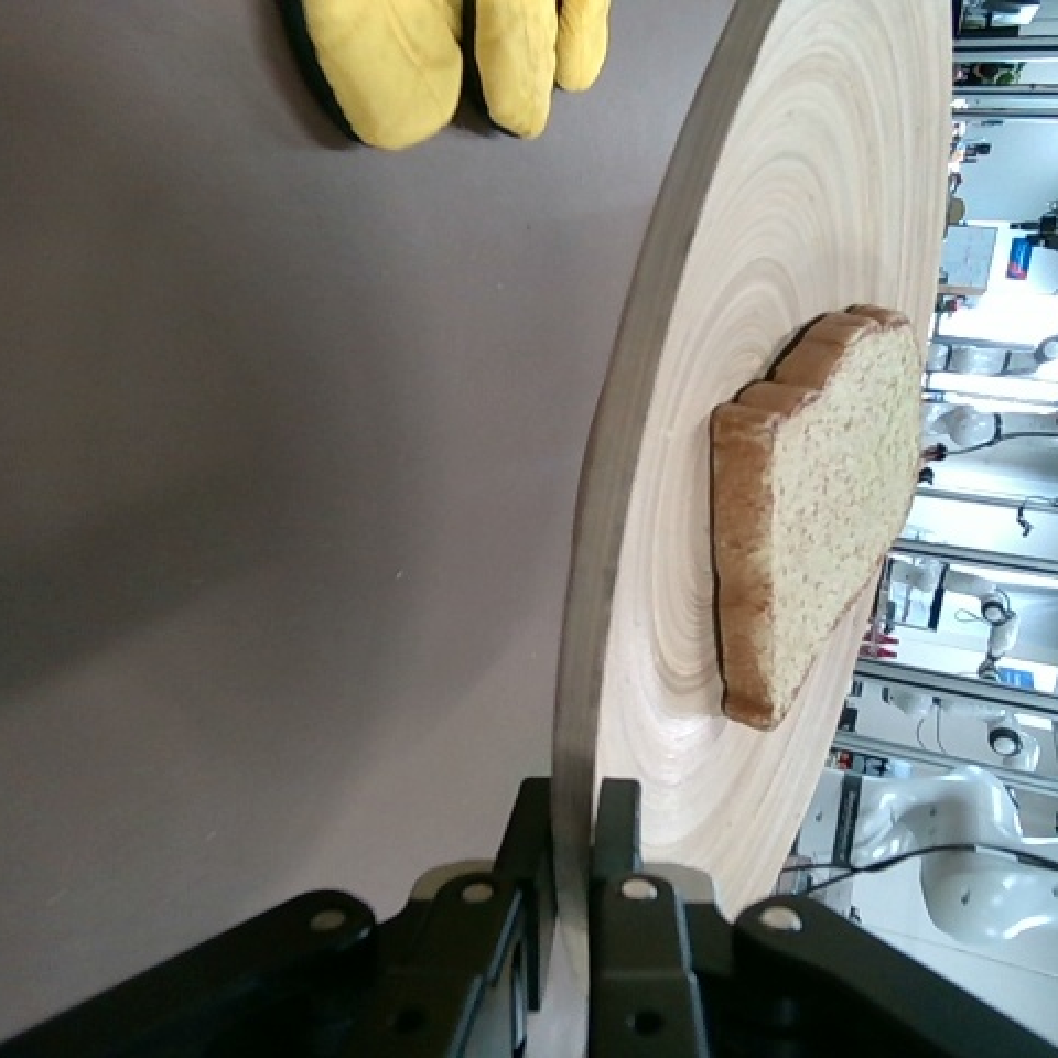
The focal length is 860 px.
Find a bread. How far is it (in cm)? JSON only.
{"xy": [812, 508], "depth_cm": 23.3}
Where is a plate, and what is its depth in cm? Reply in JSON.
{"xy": [801, 265], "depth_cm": 22.4}
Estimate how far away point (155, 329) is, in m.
0.243
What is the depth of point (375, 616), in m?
0.369
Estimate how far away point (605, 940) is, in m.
0.105
